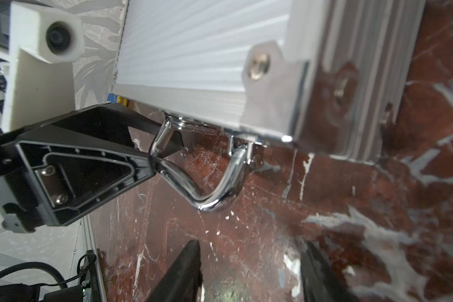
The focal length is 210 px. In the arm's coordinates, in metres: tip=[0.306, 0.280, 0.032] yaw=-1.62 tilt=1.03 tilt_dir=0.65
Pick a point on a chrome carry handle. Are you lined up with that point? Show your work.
Chrome carry handle: at (224, 194)
Spot straight below the gripper: (279, 241)
Error right in the image ≈ -0.009 m
Error up in the image ≈ 0.023 m
Image right, in the arm's axes = (cos(yaw), sin(yaw)) = (cos(-1.62), sin(-1.62)) = (-0.049, -0.999)
Image up, in the arm's axes = (-sin(yaw), cos(yaw)) = (0.999, -0.049)
Move = error right × image right + error up × image up = -0.009 × (-0.049, -0.999) + 0.023 × (0.999, -0.049) = (0.023, 0.008) m
Target = tip + move = (0.306, 0.280) + (0.023, 0.008) = (0.329, 0.288) m
Length of the move = √(0.023² + 0.008²) = 0.024 m
Lined up (within 0.02 m)? 0.024 ≥ 0.02, so no
